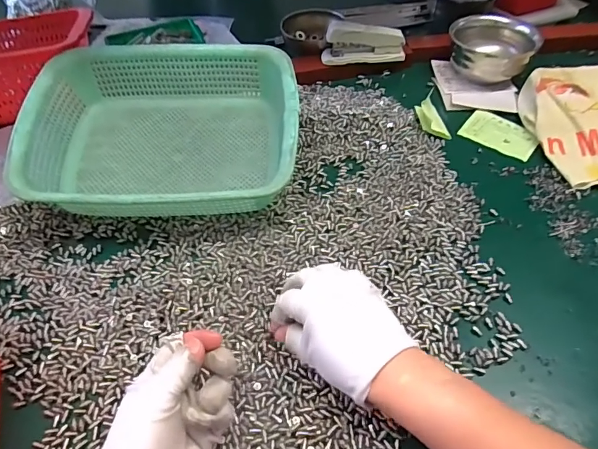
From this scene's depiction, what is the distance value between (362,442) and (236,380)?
0.11 meters

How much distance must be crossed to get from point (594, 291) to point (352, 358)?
0.888 ft

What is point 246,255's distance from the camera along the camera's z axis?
0.44m

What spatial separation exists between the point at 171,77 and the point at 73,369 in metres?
0.36

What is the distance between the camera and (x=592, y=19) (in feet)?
2.47

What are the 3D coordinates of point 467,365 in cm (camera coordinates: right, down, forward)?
(14.6, 12.1, 36.4)

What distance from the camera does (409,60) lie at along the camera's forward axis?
66.8cm

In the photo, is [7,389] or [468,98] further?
[468,98]

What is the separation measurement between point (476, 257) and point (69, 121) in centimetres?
49.1

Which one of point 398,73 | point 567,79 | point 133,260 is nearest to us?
point 133,260

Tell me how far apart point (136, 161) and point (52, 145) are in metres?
0.09

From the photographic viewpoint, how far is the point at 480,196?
19.37 inches

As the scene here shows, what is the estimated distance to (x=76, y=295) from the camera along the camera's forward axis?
42.2 centimetres

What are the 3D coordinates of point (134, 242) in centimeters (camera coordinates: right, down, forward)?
(-18.2, 1.9, 46.7)

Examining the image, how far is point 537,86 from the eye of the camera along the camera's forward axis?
1.844 feet

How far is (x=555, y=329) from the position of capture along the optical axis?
38.1 cm

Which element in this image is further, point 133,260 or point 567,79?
point 567,79

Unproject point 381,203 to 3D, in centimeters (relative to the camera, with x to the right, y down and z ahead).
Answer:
(9.5, -2.5, 48.5)

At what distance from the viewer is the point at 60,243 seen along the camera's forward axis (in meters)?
0.47

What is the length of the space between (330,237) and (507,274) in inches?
7.15

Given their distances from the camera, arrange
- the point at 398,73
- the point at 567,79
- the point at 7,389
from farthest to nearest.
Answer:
the point at 398,73, the point at 567,79, the point at 7,389

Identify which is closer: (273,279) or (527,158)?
(273,279)

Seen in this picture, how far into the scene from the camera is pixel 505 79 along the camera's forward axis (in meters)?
0.61
